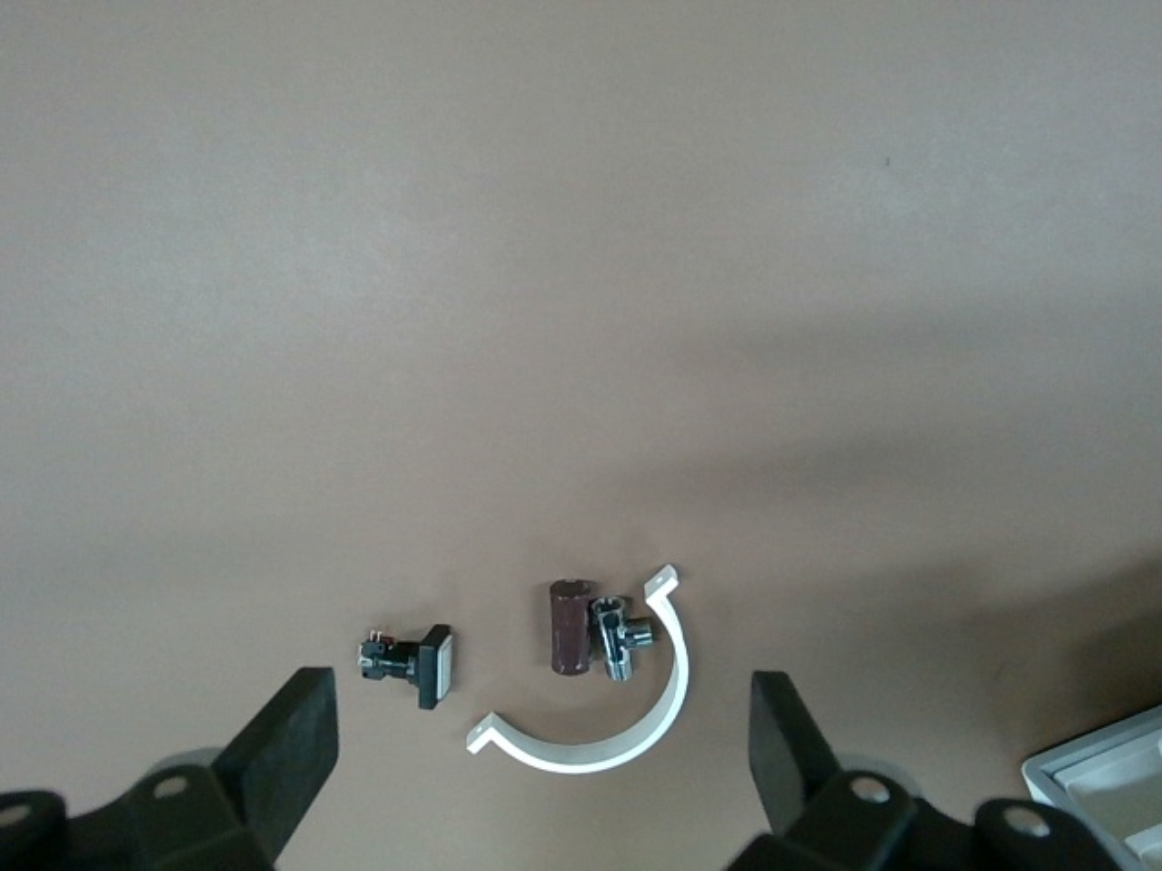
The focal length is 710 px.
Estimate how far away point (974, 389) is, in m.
0.486
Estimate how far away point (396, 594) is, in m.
0.505
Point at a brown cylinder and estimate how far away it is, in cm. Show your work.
Pixel: (567, 594)
Opposite edges: (570, 581), (570, 675)
Size in pixels = 675 - 581 = 94 px
Physical size ~ 6.5 cm
Distance = focal length * physical size / size in pixels = 710 * 6.5 / 94 = 49.1 cm
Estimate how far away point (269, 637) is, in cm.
50.9
